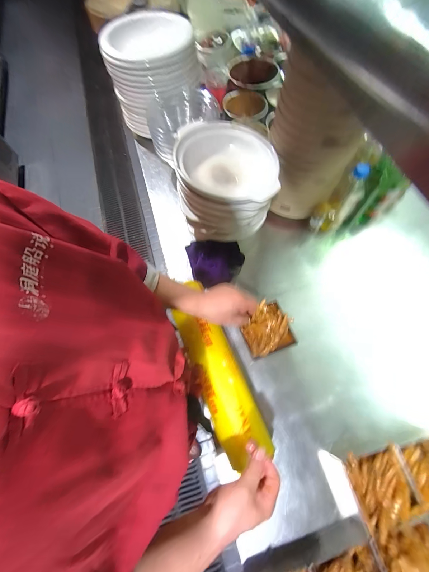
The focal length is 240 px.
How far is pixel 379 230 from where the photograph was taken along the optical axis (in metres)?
0.84

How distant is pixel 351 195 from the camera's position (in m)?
0.66

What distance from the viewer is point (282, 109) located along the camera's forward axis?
555 mm

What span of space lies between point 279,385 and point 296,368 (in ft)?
0.22

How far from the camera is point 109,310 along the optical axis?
0.29 m

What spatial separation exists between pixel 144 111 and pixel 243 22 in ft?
3.12

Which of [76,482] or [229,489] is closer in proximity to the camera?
[76,482]

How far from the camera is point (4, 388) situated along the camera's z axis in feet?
0.54

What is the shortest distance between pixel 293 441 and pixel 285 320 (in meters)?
0.28

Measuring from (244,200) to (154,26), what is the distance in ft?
2.50

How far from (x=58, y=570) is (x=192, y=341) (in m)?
0.38

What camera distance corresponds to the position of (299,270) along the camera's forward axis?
725mm

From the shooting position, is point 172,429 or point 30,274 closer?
point 30,274

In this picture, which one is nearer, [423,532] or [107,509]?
[107,509]

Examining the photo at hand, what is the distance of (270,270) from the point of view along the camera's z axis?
72.1 centimetres

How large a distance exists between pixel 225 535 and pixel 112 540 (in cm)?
15.8

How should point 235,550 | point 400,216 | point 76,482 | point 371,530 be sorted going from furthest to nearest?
point 235,550
point 400,216
point 371,530
point 76,482

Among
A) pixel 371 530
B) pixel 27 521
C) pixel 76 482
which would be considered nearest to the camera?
pixel 27 521

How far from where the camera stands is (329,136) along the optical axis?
0.52 meters

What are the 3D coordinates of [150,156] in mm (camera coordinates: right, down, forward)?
(-252, -508, 935)

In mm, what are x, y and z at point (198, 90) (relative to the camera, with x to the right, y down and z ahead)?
(-49, -615, 750)

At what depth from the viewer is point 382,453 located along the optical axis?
1.626 feet

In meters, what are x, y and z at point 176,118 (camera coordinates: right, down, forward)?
(-0.133, -0.581, 0.830)
